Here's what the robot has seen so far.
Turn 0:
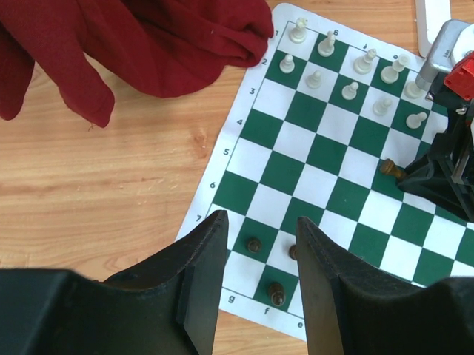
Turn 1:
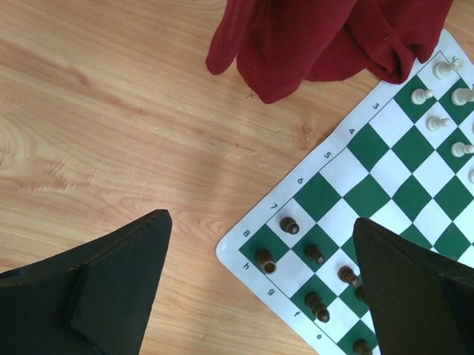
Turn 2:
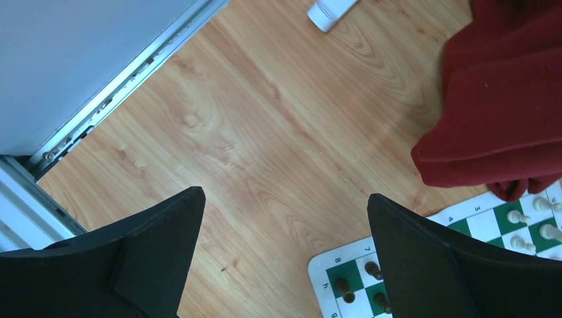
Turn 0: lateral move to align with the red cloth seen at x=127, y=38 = left: 10.1 centimeters
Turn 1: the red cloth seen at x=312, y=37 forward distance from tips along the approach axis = 6.0 centimeters
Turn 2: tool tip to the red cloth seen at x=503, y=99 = 13.7 centimeters
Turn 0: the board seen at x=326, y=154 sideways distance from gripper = right: 6.6 centimeters
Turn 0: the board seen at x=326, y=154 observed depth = 34.0 centimeters
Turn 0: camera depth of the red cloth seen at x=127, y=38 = 23.3 centimeters
